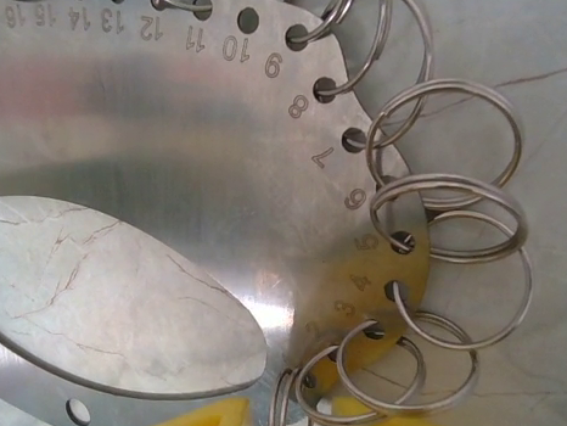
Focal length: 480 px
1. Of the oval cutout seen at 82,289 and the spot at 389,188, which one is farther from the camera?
the oval cutout seen at 82,289
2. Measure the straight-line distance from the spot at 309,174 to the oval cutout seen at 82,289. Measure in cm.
7.2 cm
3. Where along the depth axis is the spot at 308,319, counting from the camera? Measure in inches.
3.7 in
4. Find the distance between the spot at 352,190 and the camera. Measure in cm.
8.4 cm
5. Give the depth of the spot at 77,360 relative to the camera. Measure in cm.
12.8 cm
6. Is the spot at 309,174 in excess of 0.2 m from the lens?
no
